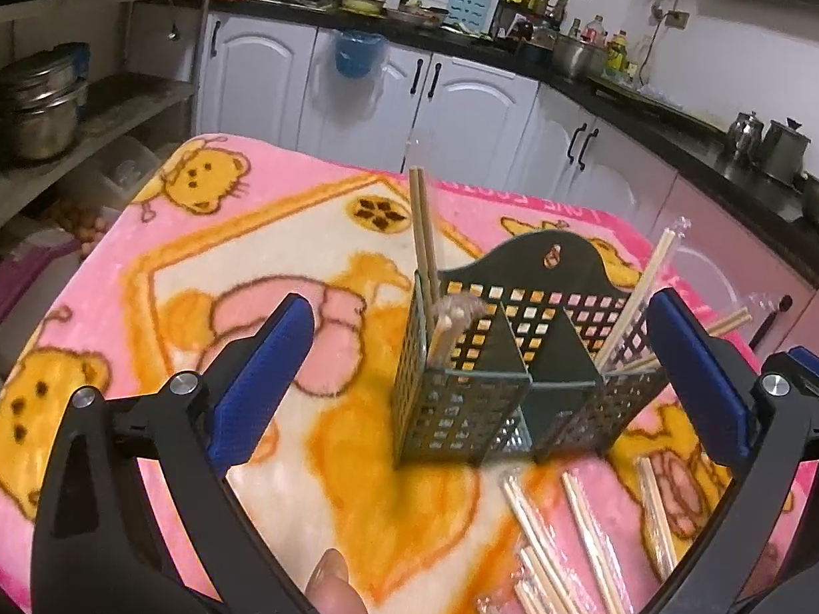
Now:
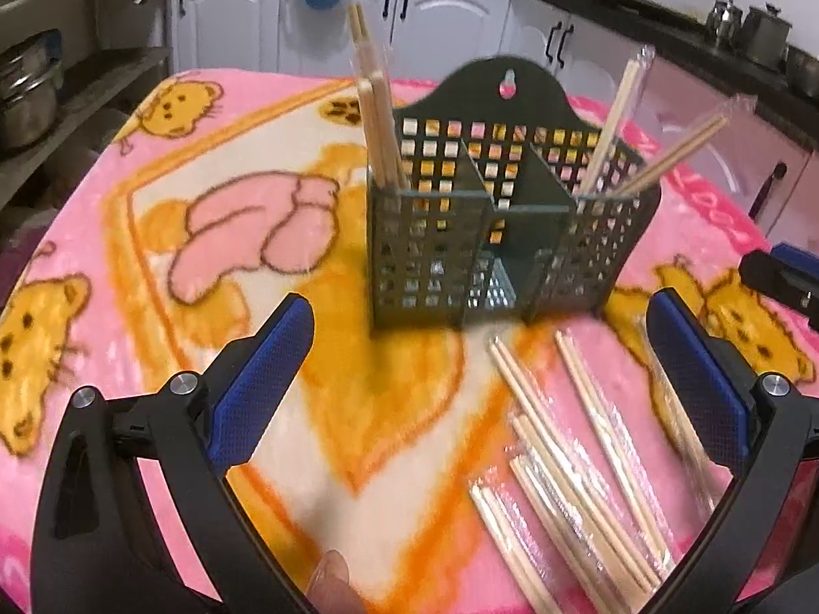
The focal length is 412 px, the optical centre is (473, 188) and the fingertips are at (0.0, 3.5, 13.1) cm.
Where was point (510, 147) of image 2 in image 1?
[544, 310]
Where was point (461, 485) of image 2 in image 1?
[471, 603]
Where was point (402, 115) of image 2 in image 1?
[448, 277]
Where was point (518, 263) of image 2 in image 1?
[537, 412]
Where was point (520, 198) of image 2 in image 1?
[545, 351]
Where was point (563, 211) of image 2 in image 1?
[589, 385]
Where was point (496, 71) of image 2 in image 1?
[543, 243]
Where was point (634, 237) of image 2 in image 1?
[646, 400]
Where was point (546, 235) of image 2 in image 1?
[569, 400]
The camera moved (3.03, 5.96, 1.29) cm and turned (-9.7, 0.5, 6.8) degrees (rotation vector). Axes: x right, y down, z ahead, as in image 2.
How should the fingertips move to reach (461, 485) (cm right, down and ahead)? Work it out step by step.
In image 1: (471, 603)
Lens distortion: too large to triangulate
Depth by eye ≈ 17.2 cm
Right of the camera ≈ -0.6 cm
Down from the camera ≈ 15.3 cm
From the fingertips = (right, down, depth) − fingertips = (-0.6, 15.3, 17.2) − (0.0, 3.5, 13.1) = (-0.6, 11.8, 4.1) cm
Between the fingers? no
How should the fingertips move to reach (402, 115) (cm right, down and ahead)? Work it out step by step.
In image 1: (448, 277)
Lens distortion: small
Without the rotation = (448, 277) rotated by (9.7, -0.5, -6.8) degrees = (451, 209)
Disparity in y = 209 − 115 = 94 px
Pixels from centre = 209 − 188 = 21 px
Depth = (focal length × move down − pixels from centre × move ahead) / disparity = (412 × 5.96 − 21 × 1.29) / 94 = (2455.52 − 27.09) / 94 = 2428.43 / 94 = 25.8 cm
Right of the camera ≈ -4.6 cm
Down from the camera ≈ -4.7 cm
From the fingertips = (right, down, depth) − fingertips = (-4.6, -4.7, 25.8) − (0.0, 3.5, 13.1) = (-4.6, -8.2, 12.7) cm
Between the fingers? no
